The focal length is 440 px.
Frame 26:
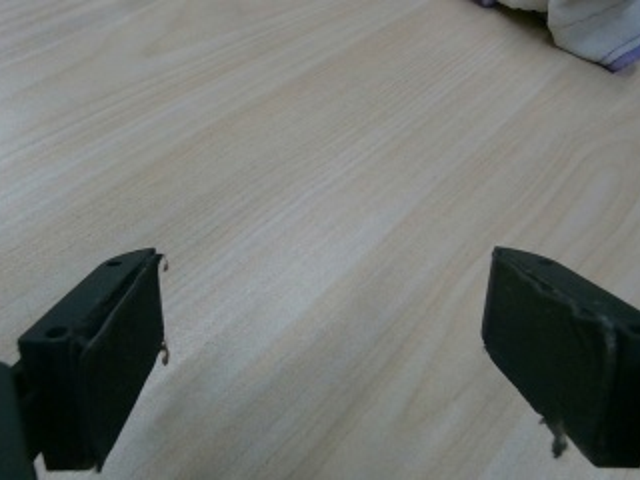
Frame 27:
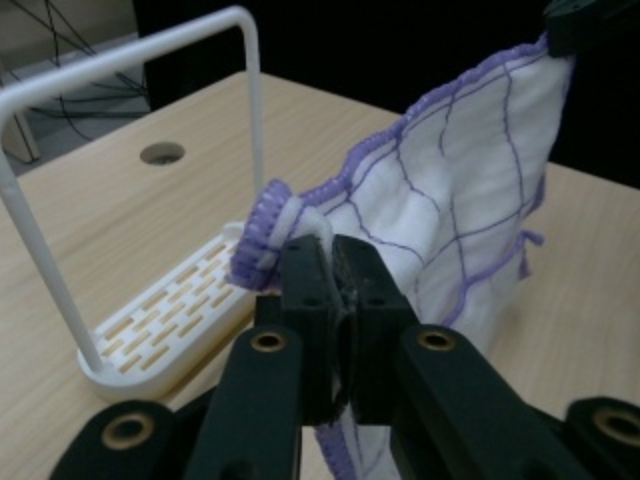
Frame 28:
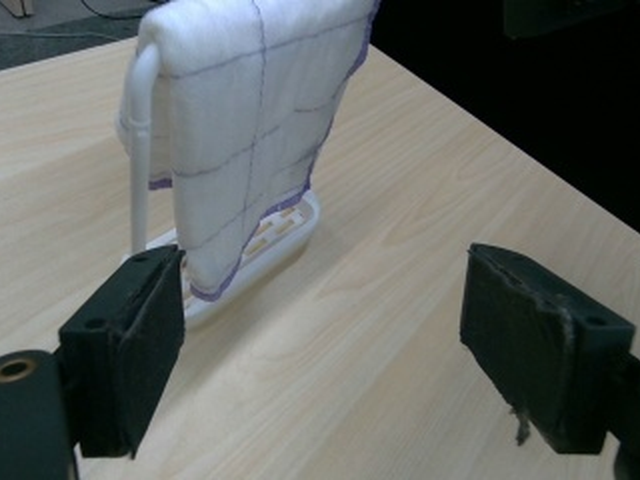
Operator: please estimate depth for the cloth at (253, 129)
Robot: Estimated at 18.6cm.
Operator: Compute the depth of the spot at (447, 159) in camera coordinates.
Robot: It's 48.5cm away.
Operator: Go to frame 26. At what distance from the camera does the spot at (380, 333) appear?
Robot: Estimated at 13.4cm.
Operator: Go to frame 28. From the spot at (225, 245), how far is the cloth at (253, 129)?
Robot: Somewhere around 6.6cm.
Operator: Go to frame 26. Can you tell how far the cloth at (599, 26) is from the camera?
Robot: Somewhere near 23.8cm.
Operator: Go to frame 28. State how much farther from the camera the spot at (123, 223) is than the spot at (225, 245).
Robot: I'd say 8.8cm.
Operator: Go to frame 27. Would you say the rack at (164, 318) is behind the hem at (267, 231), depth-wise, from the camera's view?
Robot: yes
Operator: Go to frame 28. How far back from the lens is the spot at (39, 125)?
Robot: Close to 34.0cm.
